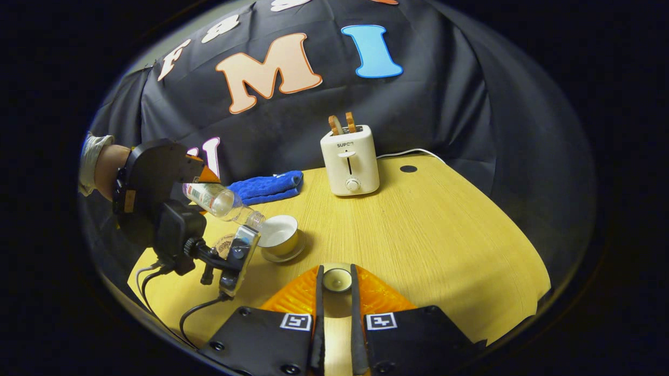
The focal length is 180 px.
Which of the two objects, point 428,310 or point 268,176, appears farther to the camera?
point 268,176

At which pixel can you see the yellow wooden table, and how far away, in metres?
(434, 232), 0.250 metres

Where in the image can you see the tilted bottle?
[221,203]

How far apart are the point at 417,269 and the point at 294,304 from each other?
0.604 ft

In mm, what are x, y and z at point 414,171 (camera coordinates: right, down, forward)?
(245, -60, 488)

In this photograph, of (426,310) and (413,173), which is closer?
(426,310)

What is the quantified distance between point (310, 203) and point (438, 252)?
331 millimetres

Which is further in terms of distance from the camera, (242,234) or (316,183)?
(316,183)

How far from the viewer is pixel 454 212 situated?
27.8 cm

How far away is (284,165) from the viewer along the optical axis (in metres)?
0.702

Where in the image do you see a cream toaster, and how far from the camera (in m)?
[350,159], 0.376 m

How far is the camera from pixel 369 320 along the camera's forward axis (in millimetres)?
61

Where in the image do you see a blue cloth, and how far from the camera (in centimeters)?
[269, 186], 52.4 centimeters

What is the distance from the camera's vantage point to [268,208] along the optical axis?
18.53 inches

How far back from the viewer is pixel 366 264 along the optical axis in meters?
0.228

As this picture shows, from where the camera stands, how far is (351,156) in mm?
355

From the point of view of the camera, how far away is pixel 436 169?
1.552 ft

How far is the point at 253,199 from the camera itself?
51.2 centimetres

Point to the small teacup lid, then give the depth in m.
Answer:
[336, 279], 0.122 m

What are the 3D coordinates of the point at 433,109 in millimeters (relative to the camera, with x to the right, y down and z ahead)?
(346, -320, 478)

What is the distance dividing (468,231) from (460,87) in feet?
1.918

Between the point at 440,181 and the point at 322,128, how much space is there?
17.70 inches
